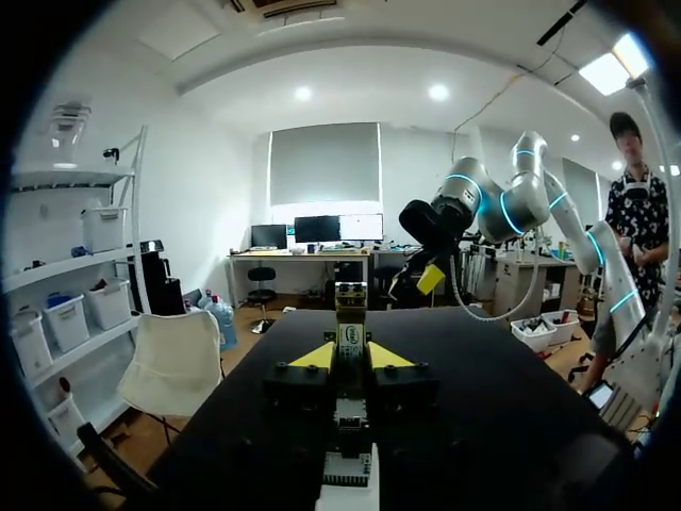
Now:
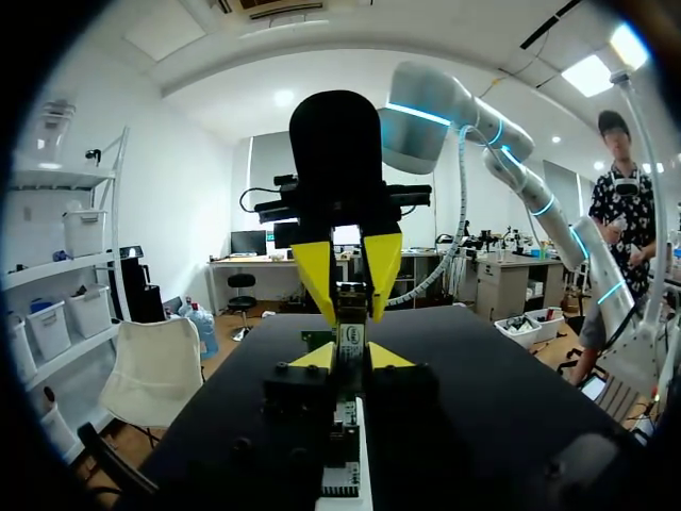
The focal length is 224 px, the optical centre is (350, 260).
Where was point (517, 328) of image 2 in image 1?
[533, 329]
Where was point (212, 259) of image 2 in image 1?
[232, 252]
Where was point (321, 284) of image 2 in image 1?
moved
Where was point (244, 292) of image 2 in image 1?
[264, 285]
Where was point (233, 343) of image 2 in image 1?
[252, 335]
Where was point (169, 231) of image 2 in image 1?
[190, 225]
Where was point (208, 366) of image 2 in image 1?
[226, 358]
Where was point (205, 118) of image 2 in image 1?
[224, 114]
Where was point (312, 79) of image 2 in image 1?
[332, 74]
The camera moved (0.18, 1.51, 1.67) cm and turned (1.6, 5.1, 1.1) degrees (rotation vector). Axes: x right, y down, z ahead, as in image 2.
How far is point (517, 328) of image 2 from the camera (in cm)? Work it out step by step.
Same point in image 1: (533, 329)
Lens distortion: too large to triangulate
Depth by eye ≈ 146.3 cm
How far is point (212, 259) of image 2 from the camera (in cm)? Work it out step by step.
Same point in image 1: (232, 252)
Lens distortion: too large to triangulate
Depth by eye ≈ 253.4 cm
